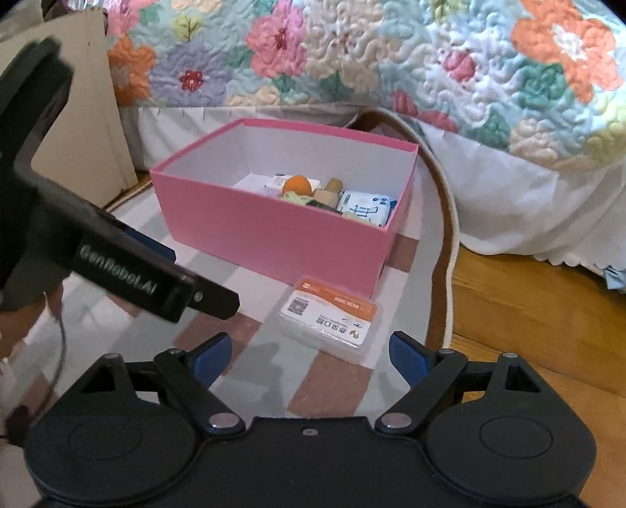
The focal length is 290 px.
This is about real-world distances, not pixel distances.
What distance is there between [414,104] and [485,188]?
0.139 meters

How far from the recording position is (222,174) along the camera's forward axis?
1.388 feet

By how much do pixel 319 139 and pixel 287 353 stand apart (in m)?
0.294

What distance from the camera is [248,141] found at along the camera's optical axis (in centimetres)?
43.6

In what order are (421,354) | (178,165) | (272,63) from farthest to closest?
(272,63) > (178,165) > (421,354)

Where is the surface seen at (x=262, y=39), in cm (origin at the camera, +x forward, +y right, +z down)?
(38.0, -7.9, -39.6)

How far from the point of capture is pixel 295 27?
32.3 centimetres

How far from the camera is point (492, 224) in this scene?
12.98 inches

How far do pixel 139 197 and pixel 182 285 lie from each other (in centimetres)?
42.9

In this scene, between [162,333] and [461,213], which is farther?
[461,213]

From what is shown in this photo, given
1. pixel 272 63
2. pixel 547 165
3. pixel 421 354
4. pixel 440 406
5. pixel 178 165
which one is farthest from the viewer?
pixel 272 63

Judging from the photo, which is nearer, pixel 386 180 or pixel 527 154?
pixel 527 154

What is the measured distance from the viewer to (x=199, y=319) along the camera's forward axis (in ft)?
0.942

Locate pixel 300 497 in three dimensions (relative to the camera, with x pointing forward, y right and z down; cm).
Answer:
(3.8, -0.1, 3.7)

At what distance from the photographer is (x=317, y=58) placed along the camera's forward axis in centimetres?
34.2

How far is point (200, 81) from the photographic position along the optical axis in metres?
0.420

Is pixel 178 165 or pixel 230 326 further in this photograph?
pixel 178 165

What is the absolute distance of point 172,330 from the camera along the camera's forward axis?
0.278 m

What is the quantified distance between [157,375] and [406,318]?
25.6cm

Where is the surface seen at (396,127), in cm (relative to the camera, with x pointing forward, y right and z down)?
(36.7, 12.3, -20.4)

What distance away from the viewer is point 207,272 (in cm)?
33.6

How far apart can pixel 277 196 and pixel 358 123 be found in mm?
190

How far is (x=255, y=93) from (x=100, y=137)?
0.286 metres
